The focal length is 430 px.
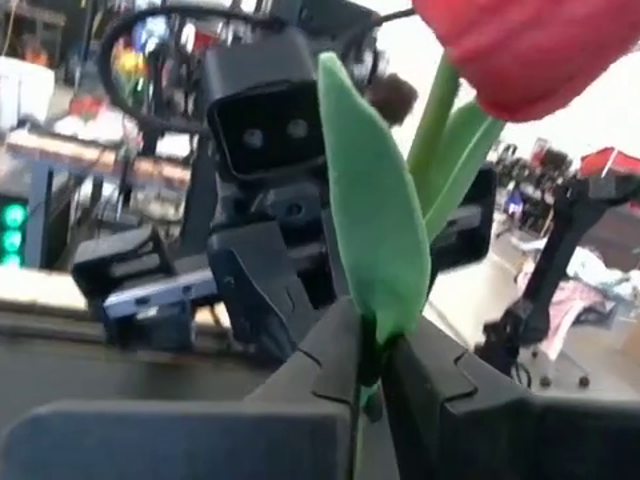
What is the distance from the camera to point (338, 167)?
81 mm

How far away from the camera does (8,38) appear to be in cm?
419.9

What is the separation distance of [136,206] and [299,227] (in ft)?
8.81

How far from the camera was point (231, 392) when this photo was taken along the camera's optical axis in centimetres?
60.3

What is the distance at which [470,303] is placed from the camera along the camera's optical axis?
10.649 feet

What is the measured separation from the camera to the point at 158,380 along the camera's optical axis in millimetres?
587

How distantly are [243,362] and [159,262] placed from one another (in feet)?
1.71

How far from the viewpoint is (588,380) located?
2.72m

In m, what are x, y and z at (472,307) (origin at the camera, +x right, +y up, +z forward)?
(1.145, -0.505, 3.199)

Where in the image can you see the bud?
(530, 42)

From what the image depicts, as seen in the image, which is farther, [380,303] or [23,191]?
[23,191]

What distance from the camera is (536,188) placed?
530.3cm

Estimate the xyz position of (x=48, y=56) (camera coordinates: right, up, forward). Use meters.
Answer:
(-2.667, 1.804, 4.301)

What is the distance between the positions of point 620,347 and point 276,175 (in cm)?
410.7

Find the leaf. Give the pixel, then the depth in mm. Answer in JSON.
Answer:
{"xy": [370, 215], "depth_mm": 83}

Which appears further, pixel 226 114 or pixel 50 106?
pixel 50 106

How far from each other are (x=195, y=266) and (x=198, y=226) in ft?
1.31

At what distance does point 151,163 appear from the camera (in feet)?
5.28

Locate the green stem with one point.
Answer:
(434, 123)

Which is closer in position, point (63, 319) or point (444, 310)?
point (63, 319)
